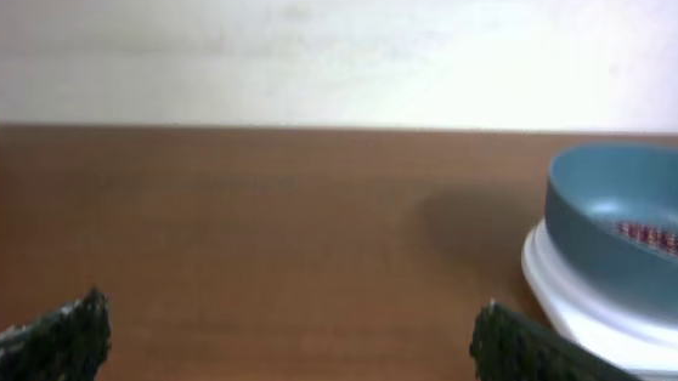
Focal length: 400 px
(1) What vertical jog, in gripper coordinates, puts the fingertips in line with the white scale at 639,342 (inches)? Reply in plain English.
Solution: The gripper's vertical error to the white scale at 639,342, expressed in its own frame, is 5.6 inches down.
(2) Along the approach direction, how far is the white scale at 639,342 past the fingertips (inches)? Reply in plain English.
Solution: Along where the gripper points, the separation between its tips and the white scale at 639,342 is 4.7 inches.
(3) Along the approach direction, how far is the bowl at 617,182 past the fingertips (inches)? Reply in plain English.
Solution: Along where the gripper points, the separation between its tips and the bowl at 617,182 is 9.5 inches.
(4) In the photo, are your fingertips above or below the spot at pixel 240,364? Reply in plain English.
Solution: In the photo, the fingertips are above the spot at pixel 240,364.
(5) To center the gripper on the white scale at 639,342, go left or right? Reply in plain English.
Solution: For alignment with the white scale at 639,342, the direction of travel is right.
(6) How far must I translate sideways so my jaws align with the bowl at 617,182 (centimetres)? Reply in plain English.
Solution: To line the gripper up with the bowl at 617,182, it needs to move 28.4 centimetres right.
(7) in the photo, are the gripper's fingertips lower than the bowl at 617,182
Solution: Yes.
